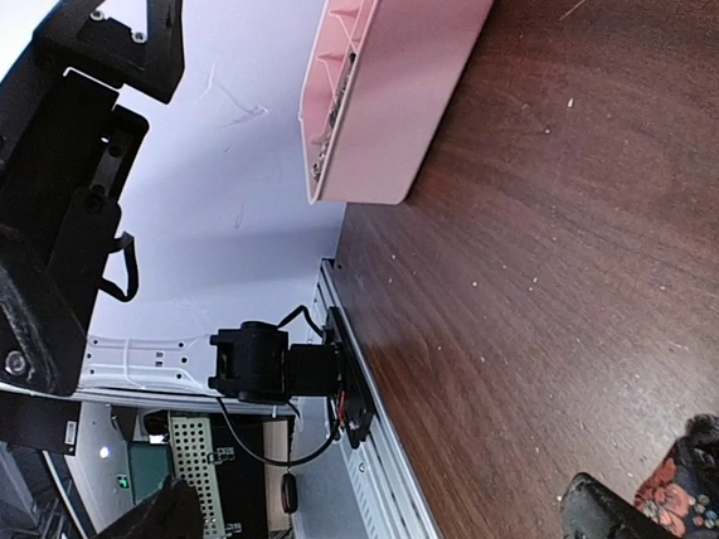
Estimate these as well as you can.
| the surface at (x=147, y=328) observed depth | 67.0 cm |
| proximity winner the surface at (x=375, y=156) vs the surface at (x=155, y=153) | the surface at (x=375, y=156) |
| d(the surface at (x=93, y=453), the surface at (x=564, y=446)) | 646.5 cm |
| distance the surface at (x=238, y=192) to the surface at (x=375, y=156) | 33.1 cm |
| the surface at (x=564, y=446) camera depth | 17.4 cm |
